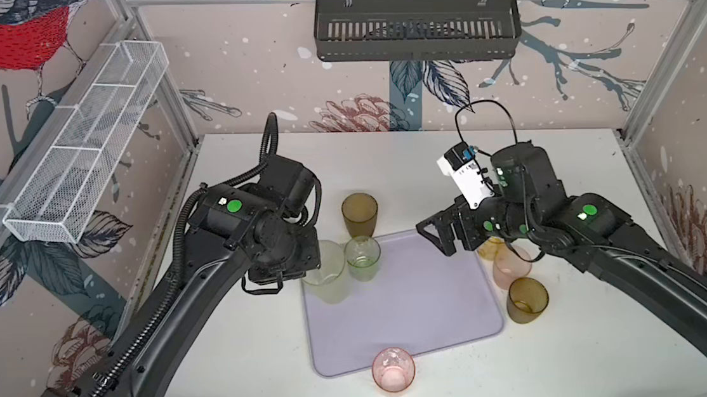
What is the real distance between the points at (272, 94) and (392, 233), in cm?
47.2
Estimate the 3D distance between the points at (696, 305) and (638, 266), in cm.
6.0
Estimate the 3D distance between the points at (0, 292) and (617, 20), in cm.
124.4
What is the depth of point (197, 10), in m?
1.01
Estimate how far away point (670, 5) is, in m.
0.99
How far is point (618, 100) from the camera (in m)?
1.19
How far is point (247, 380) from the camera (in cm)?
83.3
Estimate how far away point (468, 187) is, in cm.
66.3
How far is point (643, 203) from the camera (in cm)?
109.5
